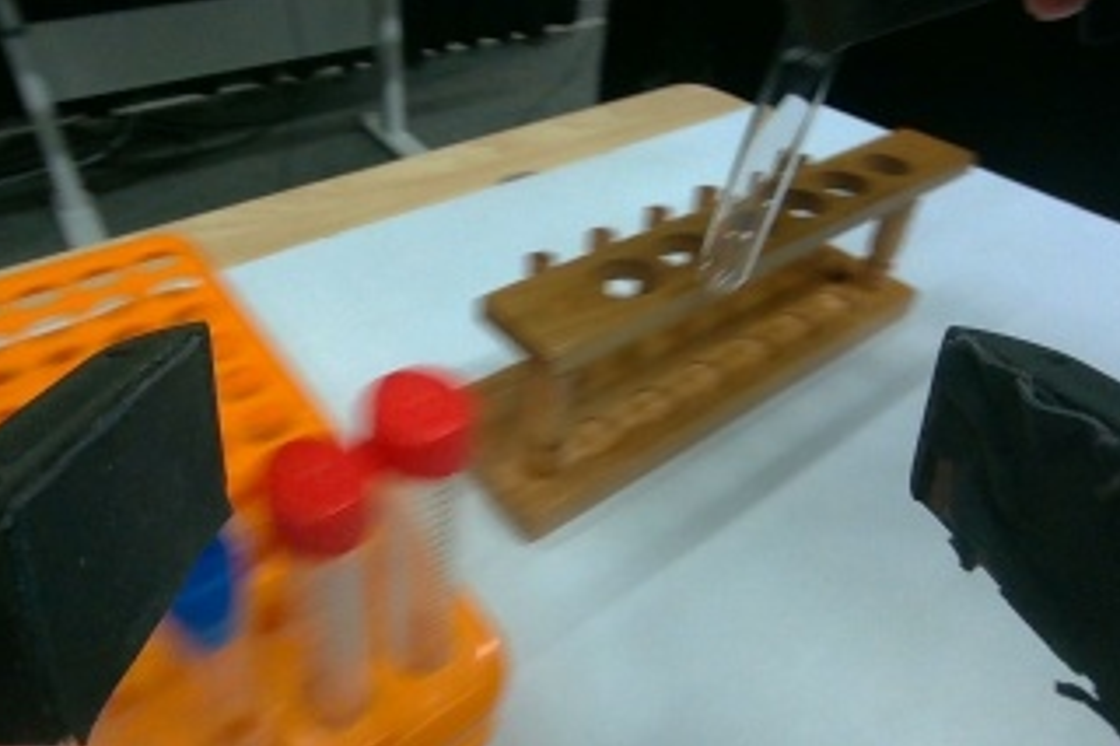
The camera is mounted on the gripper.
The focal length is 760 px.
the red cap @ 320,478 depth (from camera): 13 cm
